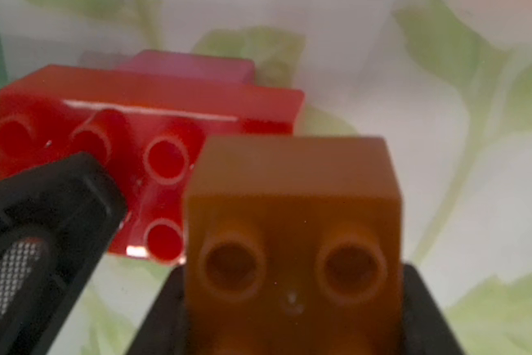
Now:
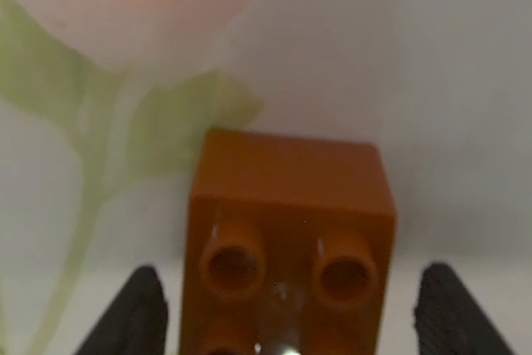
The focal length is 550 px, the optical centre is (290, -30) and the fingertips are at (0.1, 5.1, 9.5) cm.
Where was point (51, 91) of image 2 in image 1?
[454, 61]
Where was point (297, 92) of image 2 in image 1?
out of view
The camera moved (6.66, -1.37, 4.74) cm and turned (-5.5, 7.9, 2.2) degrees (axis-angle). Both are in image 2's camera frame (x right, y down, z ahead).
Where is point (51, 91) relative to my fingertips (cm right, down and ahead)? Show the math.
In image 1: (454, 61)
Lens distortion: small
Without the rotation = (454, 61) rotated by (5.5, -7.9, -2.2) degrees = (375, 1)
Parallax in x = 375 - 51 = 324 px
Pixels from centre = 375 - 290 = 85 px
Depth = (focal length * move right - pixels from centre * move ahead) / parallax = (550 * 6.66 - 85 * 4.74) / 324 = (3663 - 402.9) / 324 = 3260.1 / 324 = 10.1 cm
Right of the camera = (x - centre x) * depth / focal length = (51 - 290) * 10.1 / 550 = -4.4 cm
Down from the camera = (y - centre y) * depth / focal length = (91 - (-30)) * 10.1 / 550 = 2.2 cm
From the fingertips = (right, down, depth) - fingertips = (-4.4, 2.2, 10.1) - (0.1, 5.1, 9.5) = (-4.5, -2.9, 0.6) cm
Would the fingertips close on that exact spot? no
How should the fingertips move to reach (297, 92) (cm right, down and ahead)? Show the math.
In image 1: out of view, so can't triangulate
Depth by eye ≈ 10.0 cm
Right of the camera = (x - centre x) * depth / focal length = (297 - 290) * 10.0 / 550 = 0.1 cm
Down from the camera = (y - centre y) * depth / focal length = (92 - (-30)) * 10.0 / 550 = 2.2 cm
From the fingertips = (right, down, depth) - fingertips = (0.1, 2.2, 10.0) - (0.1, 5.1, 9.5) = (0.0, -2.9, 0.5) cm
Would the fingertips close on that exact spot? no
